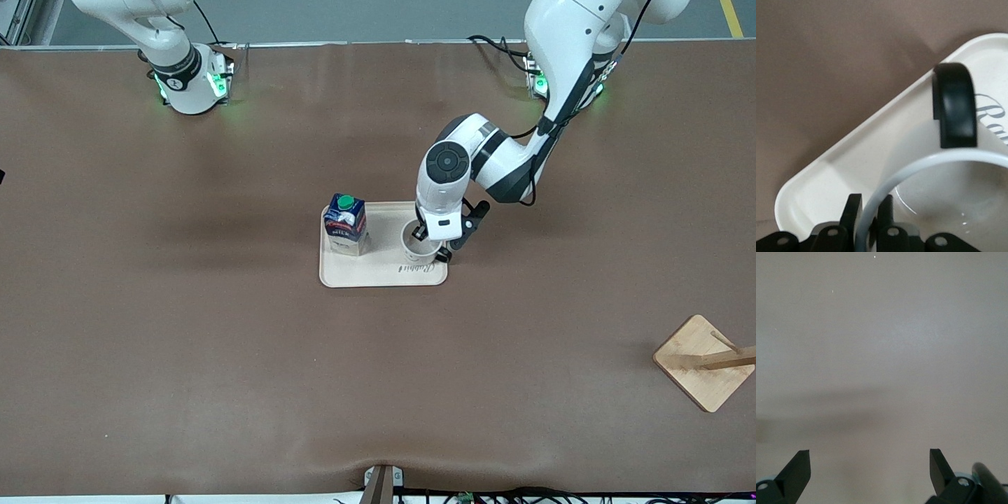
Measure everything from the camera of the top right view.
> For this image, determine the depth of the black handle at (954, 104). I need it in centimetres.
11.5
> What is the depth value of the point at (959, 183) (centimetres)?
19.0
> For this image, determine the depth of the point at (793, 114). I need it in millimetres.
207
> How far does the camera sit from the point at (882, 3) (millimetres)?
181
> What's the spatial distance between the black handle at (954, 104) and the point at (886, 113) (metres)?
0.082
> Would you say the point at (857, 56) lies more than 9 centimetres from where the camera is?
yes
